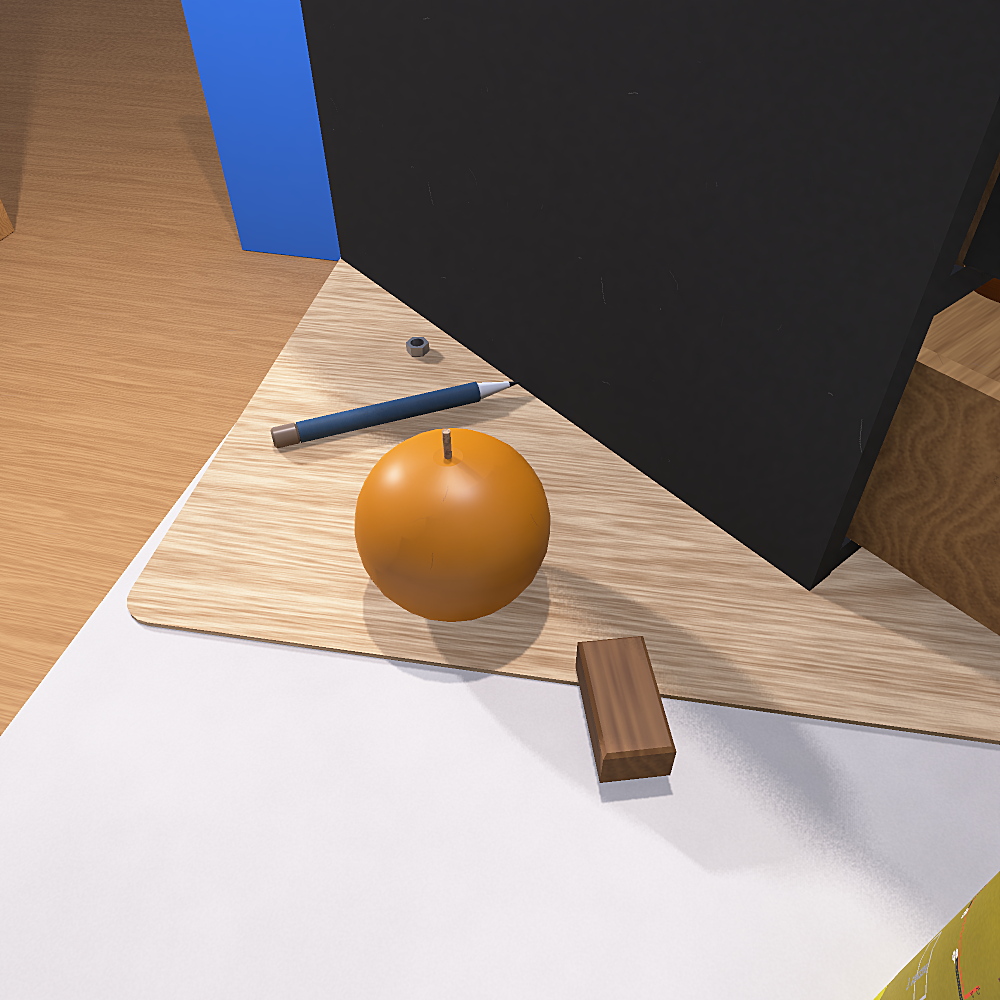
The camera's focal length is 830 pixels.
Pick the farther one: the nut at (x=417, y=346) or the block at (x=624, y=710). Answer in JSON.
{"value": "nut"}
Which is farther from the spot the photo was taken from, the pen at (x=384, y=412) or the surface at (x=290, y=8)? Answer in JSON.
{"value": "surface at (x=290, y=8)"}
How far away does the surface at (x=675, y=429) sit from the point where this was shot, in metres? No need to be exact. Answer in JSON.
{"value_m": 0.31}
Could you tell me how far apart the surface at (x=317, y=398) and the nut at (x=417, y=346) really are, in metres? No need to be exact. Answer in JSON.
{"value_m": 0.05}
